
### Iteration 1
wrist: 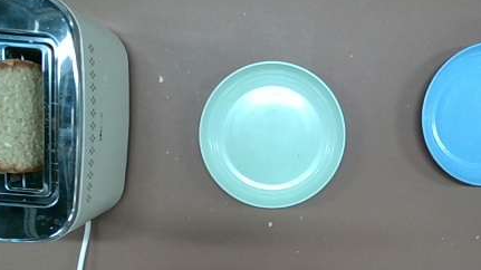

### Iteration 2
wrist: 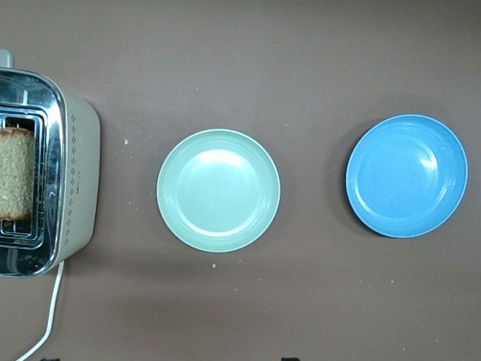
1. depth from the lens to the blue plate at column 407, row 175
612 mm.
